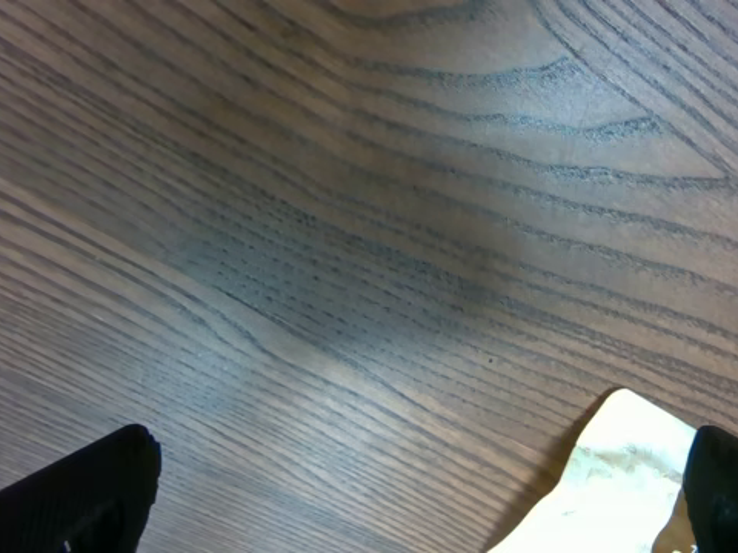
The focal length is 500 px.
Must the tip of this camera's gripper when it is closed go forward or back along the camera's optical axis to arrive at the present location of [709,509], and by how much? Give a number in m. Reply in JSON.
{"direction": "back", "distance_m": 0.017}

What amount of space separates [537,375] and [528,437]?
2.9 centimetres

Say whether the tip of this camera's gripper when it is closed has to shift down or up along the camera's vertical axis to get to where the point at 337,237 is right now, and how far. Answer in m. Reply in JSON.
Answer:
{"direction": "up", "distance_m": 0.047}

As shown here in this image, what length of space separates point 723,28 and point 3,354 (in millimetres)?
266

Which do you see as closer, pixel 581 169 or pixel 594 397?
pixel 581 169

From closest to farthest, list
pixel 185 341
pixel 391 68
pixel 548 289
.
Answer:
pixel 391 68 → pixel 548 289 → pixel 185 341

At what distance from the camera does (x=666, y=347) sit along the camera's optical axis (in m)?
0.173

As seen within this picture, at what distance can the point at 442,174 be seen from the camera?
0.516 ft

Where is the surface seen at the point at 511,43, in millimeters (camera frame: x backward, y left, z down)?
(-141, -41, -68)

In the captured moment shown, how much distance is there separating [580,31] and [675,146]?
0.047m

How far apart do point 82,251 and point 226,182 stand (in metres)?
0.058

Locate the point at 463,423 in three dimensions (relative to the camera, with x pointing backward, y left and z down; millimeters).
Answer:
(-193, -37, 57)

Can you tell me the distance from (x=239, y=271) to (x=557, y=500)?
15.7 cm

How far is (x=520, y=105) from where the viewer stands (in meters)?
0.147

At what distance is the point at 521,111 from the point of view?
148 mm

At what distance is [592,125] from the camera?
14.7 cm

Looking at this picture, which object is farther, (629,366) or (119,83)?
(629,366)

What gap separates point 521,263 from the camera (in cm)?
16.6

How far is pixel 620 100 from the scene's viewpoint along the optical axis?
0.472ft

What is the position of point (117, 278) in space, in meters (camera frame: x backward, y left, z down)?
(-0.182, 0.087, 0.001)

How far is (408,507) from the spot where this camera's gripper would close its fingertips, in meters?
0.134

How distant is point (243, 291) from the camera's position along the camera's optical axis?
17.9 centimetres

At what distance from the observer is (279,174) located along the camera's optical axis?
162 mm

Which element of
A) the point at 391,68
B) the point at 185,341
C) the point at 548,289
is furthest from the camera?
the point at 185,341

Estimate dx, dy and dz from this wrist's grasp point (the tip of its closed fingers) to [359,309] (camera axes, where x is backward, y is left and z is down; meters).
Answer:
(-0.083, 0.011, -0.022)

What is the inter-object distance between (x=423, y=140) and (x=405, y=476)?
0.443 feet
